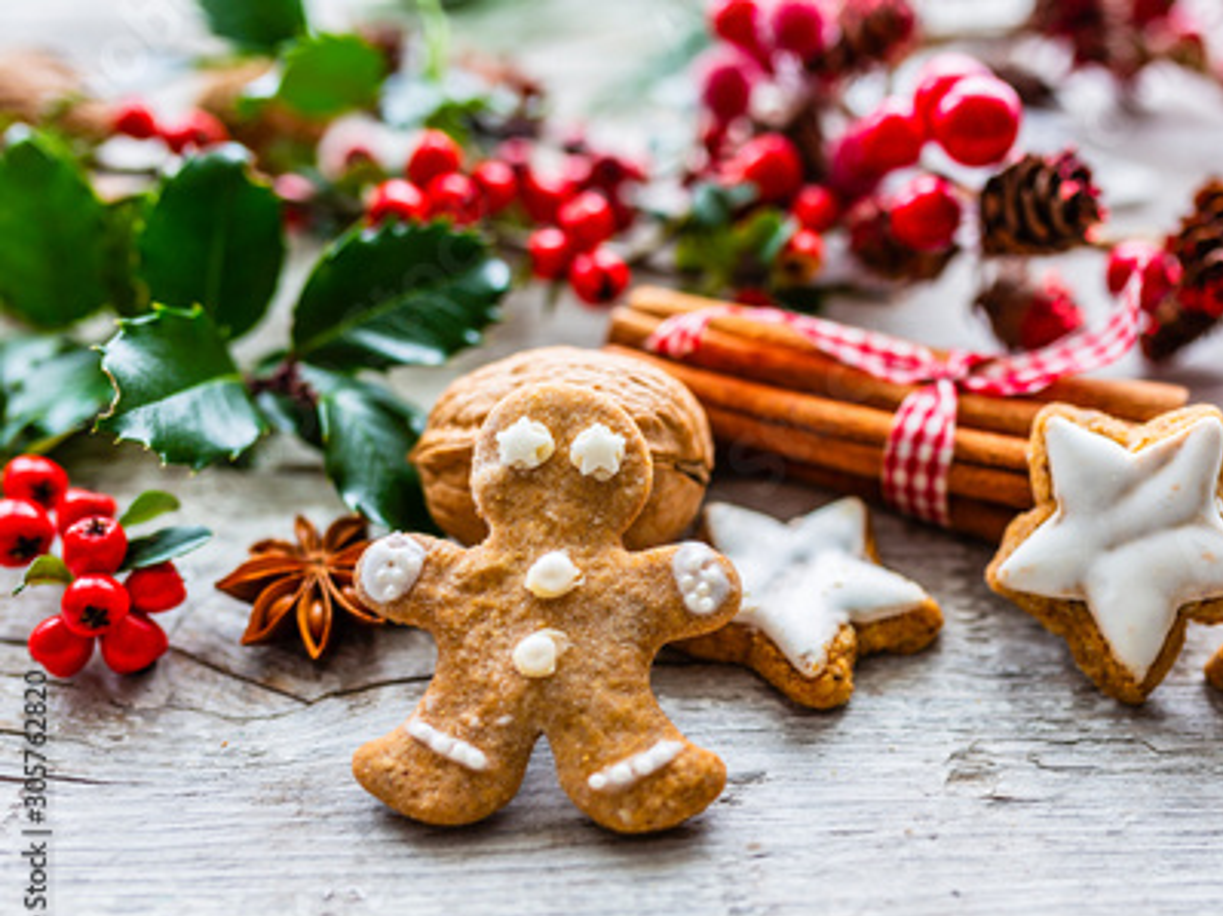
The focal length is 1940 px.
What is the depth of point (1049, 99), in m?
0.446
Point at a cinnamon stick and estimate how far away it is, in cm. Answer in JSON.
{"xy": [829, 415], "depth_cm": 34.6}
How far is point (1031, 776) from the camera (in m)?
0.304
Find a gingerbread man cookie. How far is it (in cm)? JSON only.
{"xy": [547, 629], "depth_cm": 29.6}
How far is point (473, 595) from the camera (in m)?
0.300
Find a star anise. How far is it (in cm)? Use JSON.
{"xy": [304, 583], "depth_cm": 32.2}
